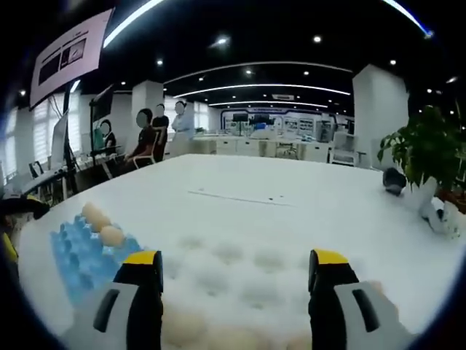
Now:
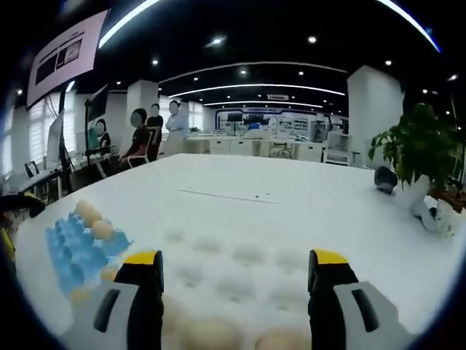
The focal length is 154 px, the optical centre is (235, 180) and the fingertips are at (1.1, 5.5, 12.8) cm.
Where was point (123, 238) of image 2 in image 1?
[135, 245]
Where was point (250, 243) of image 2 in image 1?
[259, 245]
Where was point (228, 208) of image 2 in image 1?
[238, 211]
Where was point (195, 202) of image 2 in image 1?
[205, 205]
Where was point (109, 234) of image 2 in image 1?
[120, 241]
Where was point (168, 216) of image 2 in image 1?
[179, 220]
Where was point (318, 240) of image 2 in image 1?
[327, 242]
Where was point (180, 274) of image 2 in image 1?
[190, 279]
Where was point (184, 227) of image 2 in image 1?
[194, 231]
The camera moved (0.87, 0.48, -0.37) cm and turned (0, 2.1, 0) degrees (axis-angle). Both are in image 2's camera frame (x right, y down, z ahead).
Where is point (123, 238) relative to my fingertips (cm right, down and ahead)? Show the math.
Match in image 1: (135, 245)
Lens distortion: too large to triangulate
Depth by eye ≈ 16.8 cm
Right of the camera ≈ -16.3 cm
Down from the camera ≈ 8.5 cm
From the fingertips = (right, down, depth) - fingertips = (-16.3, 8.5, 16.8) - (1.1, 5.5, 12.8) = (-17.4, 3.0, 4.0) cm
Is that point where the fingertips would close? no
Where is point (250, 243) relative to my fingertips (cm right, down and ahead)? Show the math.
Match in image 1: (259, 245)
Lens distortion: small
Corrected for the turn = (259, 245) rotated by (0, -2.1, 0) degrees = (253, 245)
Parallax in x = 253 - 250 = 3 px, too small to triangulate
Depth by eye ≈ 22.7 cm
Right of the camera ≈ 2.4 cm
Down from the camera ≈ 9.8 cm
From the fingertips = (right, down, depth) - fingertips = (2.4, 9.8, 22.7) - (1.1, 5.5, 12.8) = (1.3, 4.3, 9.9) cm
Is that point where the fingertips would close? no
